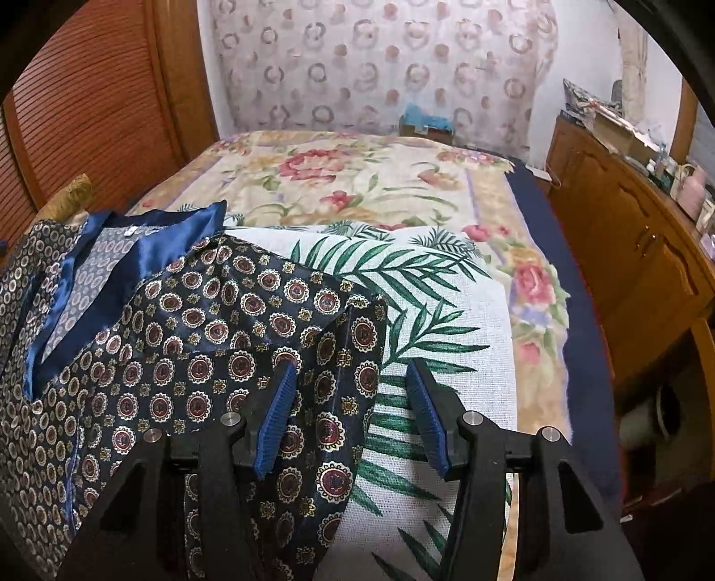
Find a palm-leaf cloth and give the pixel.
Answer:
column 447, row 313
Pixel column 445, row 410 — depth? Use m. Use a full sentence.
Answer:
In camera coordinates, pixel column 445, row 410 has a depth of 0.082 meters.
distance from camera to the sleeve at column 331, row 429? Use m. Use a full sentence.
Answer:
The depth of the sleeve at column 331, row 429 is 0.093 meters.
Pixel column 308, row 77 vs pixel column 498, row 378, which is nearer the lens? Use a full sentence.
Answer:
Between pixel column 308, row 77 and pixel column 498, row 378, the one more in the foreground is pixel column 498, row 378.
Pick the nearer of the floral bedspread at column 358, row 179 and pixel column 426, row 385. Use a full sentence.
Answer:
Of the floral bedspread at column 358, row 179 and pixel column 426, row 385, nearest the camera position is pixel column 426, row 385.
